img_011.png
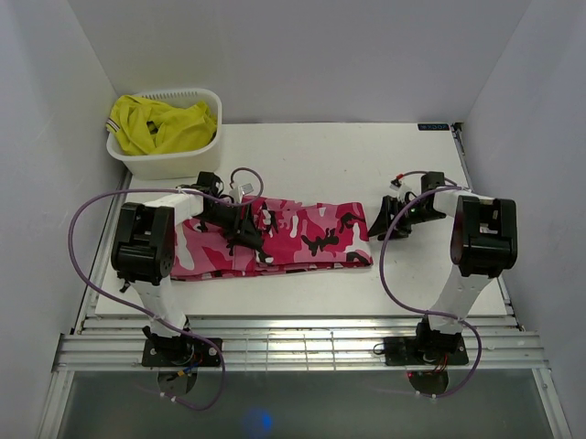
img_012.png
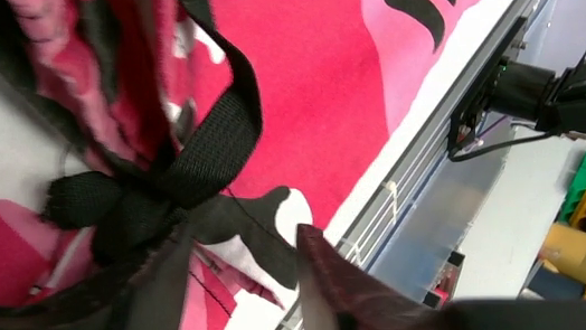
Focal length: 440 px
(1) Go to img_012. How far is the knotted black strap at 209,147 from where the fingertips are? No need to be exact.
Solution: 39 millimeters
